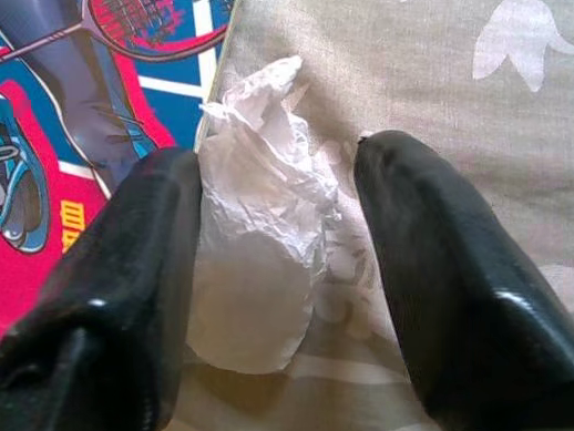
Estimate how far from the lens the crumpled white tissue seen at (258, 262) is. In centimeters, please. 9.6 cm
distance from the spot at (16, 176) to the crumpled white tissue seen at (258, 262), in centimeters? 7.0 cm
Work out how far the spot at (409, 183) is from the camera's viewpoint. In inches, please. 3.2 in
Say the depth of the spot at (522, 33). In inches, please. 4.9 in
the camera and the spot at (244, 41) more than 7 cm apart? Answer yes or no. Yes
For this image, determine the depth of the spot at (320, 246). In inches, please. 3.9 in
